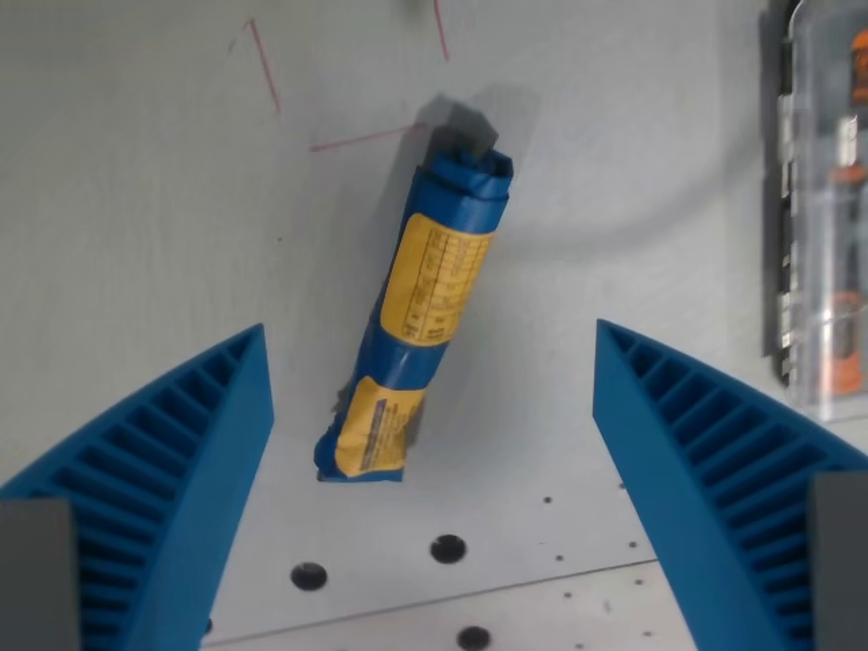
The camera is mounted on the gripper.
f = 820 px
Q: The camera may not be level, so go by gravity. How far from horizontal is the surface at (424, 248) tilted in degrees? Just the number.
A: 36
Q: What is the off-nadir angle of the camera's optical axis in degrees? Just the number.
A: 26
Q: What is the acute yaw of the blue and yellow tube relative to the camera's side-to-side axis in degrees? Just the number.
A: 72
